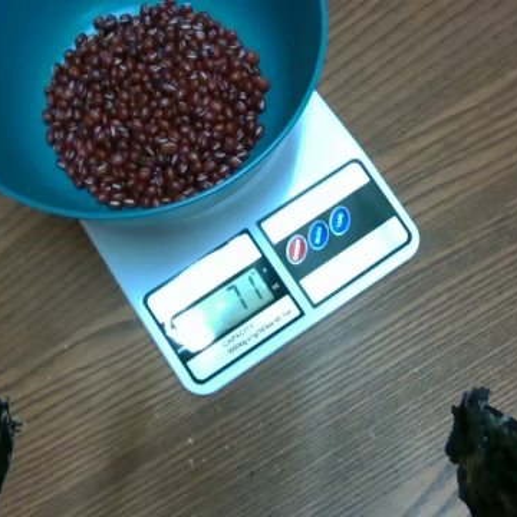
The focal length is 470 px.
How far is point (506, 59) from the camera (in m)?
0.292
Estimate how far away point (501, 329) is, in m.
0.258
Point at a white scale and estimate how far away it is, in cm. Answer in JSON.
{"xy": [231, 275], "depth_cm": 25.0}
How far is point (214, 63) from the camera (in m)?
0.245
